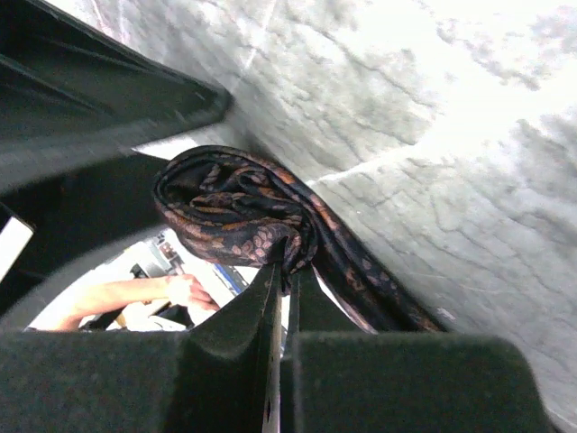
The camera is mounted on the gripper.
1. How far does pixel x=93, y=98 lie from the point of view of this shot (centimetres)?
Approximately 12 cm.
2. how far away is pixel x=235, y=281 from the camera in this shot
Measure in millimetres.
Maybe 404 mm.
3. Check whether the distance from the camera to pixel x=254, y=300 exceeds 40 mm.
Yes
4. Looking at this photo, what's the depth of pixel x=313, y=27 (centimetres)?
It's 8 cm away.
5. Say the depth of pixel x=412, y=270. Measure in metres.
It's roughly 0.11 m from the lens.
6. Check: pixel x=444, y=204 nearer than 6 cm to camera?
No
